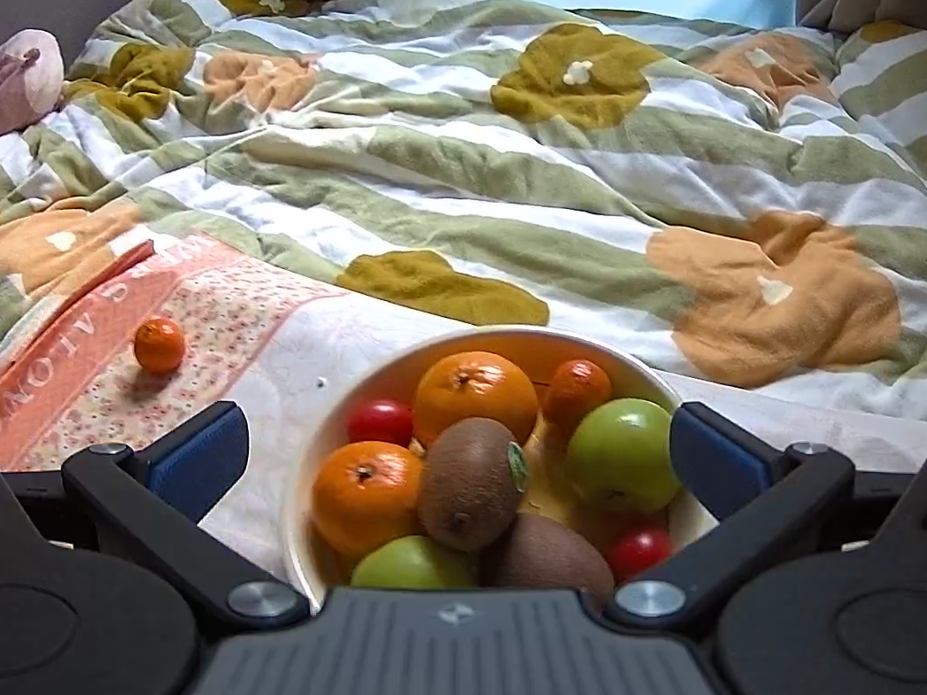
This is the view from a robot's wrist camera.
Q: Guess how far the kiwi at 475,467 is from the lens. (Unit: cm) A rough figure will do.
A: about 26 cm
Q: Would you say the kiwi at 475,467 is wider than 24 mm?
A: yes
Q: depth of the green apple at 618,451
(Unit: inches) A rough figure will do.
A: about 11 in
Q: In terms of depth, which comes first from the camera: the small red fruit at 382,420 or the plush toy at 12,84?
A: the small red fruit
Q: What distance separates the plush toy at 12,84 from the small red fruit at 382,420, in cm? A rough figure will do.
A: about 109 cm
